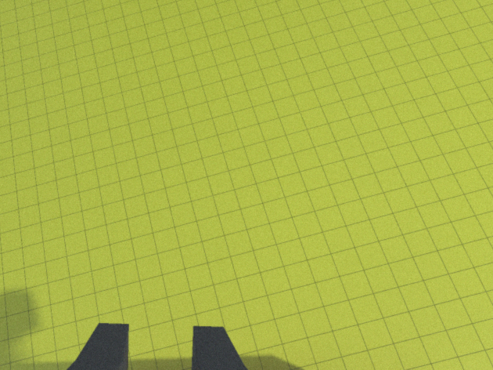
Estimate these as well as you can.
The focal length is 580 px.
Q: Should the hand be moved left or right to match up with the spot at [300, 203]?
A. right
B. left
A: A. right
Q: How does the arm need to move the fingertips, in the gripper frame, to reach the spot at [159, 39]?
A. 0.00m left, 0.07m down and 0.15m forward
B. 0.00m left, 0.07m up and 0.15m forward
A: B. 0.00m left, 0.07m up and 0.15m forward
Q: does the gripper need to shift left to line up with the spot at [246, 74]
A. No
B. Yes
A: A. No
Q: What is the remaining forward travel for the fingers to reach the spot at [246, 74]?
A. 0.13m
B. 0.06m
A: A. 0.13m
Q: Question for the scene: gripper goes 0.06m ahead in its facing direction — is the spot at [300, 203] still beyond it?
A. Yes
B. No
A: A. Yes
